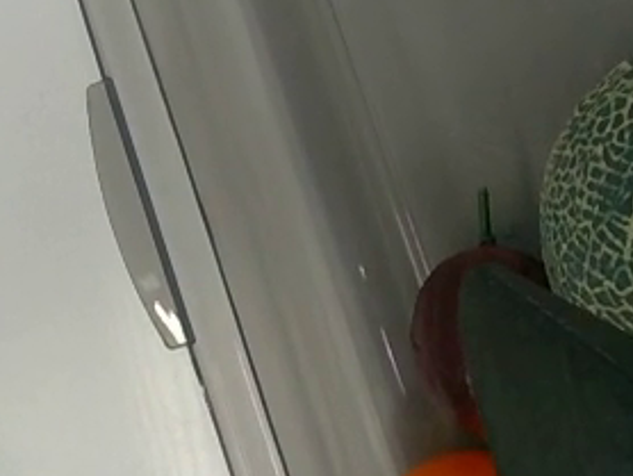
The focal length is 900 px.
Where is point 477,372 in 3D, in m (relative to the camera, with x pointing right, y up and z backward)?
(0.026, -0.022, -0.151)

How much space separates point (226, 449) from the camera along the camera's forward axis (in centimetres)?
27.8

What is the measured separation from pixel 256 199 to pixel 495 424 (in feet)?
0.77

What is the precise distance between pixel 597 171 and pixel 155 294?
13.5 centimetres

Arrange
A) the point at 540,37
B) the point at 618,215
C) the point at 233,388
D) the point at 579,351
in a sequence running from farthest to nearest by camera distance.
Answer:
the point at 540,37 → the point at 233,388 → the point at 618,215 → the point at 579,351

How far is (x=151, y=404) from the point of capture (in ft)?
1.25

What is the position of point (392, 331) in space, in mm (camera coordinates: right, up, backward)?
(29, -36, -356)

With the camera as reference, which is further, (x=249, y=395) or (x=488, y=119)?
(x=488, y=119)

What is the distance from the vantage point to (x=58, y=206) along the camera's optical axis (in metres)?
0.38

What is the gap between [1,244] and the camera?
0.39 m

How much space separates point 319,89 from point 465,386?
129mm

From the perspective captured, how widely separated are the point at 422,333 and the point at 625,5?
0.14m

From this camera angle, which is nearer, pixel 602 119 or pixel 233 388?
pixel 602 119

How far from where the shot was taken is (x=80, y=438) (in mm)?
387

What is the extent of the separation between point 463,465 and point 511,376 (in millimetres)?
186

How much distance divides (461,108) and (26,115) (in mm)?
188

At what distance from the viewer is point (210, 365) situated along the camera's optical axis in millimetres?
277

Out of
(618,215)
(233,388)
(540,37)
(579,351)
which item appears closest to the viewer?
(579,351)

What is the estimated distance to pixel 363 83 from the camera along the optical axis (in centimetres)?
35.3

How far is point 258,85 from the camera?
0.36 meters

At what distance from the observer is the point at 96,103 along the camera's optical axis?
0.28 m

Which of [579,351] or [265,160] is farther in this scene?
[265,160]

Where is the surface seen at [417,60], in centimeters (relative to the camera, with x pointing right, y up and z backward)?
(3.9, 6.9, -34.8)
